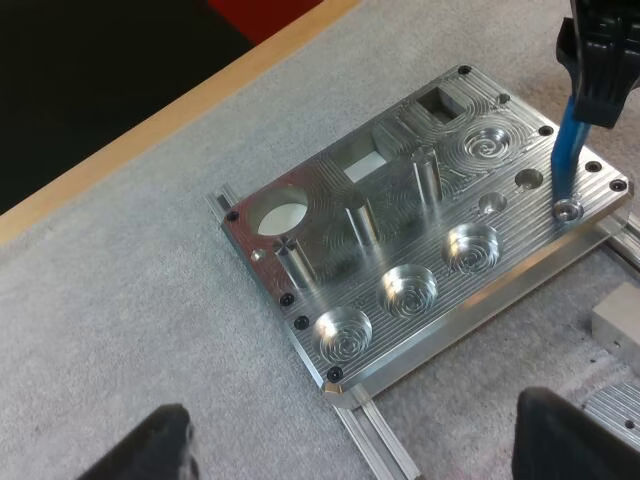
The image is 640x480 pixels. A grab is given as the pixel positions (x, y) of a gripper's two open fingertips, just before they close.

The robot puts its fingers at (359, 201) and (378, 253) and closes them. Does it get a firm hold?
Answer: Yes

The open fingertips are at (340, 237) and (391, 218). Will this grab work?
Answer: Yes

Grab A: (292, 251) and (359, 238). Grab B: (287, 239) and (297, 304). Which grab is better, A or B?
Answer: B

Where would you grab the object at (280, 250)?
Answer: [[275, 283], [323, 255]]

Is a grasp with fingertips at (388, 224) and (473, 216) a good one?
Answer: No

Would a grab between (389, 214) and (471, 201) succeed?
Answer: No

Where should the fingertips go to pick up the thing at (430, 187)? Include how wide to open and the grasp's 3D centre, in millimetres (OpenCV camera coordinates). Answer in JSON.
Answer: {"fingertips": [[413, 208], [446, 160]], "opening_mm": 46, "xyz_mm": [69, -47, 426]}

